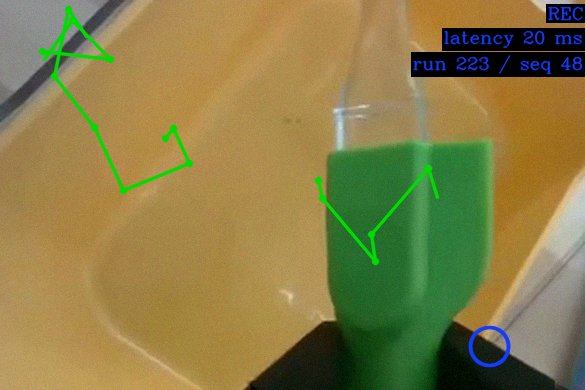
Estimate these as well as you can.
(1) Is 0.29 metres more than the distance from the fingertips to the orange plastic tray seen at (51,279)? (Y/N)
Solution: Y
